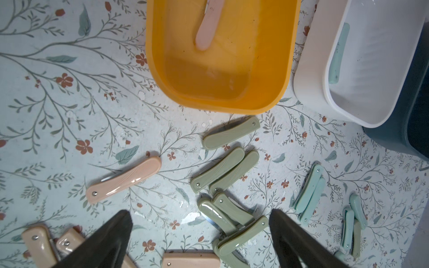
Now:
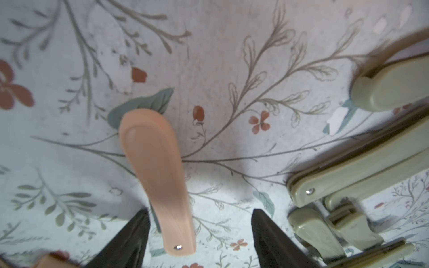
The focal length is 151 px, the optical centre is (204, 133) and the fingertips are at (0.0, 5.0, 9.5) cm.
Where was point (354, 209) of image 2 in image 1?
[221, 192]
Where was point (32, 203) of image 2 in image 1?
[76, 194]
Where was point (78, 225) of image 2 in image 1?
[92, 207]
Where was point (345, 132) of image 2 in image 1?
[208, 158]
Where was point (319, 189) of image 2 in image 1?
[201, 183]
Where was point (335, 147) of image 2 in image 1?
[206, 165]
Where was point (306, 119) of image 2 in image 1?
[189, 154]
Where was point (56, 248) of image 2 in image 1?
[77, 223]
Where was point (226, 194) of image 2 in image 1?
[163, 189]
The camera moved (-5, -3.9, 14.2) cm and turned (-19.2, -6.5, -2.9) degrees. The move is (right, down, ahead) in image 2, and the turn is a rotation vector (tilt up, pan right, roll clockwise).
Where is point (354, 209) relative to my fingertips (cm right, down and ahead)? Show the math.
In image 1: (221, 192)
Lens distortion: small
Without the rotation = (221, 192) rotated by (19.2, 6.5, 2.9) degrees = (235, 140)
Parallax in x = 235 − 354 = -119 px
Pixels from centre = 235 − 204 = 31 px
Depth = (focal length × move right − pixels from centre × move ahead) / parallax = (151 × (-5) − 31 × 14.2) / (-119) = (-755 − 440.2) / (-119) = -1195.2 / (-119) = 10.0 cm
Right of the camera ≈ 10.1 cm
Down from the camera ≈ 4.8 cm
Offset = (right, down, depth) − fingertips = (10.1, 4.8, 10.0) − (0.0, 5.0, 9.5) = (10.1, -0.2, 0.5) cm
Would closing now pinch that exact spot? no
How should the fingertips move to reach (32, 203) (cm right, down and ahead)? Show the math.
In image 1: (76, 194)
Lens distortion: small
Without the rotation = (76, 194) rotated by (19.2, 6.5, 2.9) degrees = (108, 133)
Parallax in x = 108 − 32 = 76 px
Pixels from centre = 108 − 204 = -96 px
Depth = (focal length × move right − pixels from centre × move ahead) / parallax = (151 × (-5) − (-96) × 14.2) / 76 = (-755 − (-1363.2)) / 76 = 608.2 / 76 = 8.0 cm
Right of the camera ≈ -9.1 cm
Down from the camera ≈ 3.5 cm
Offset = (right, down, depth) − fingertips = (-9.1, 3.5, 8.0) − (0.0, 5.0, 9.5) = (-9.1, -1.5, -1.5) cm
Would closing now pinch that exact spot? no
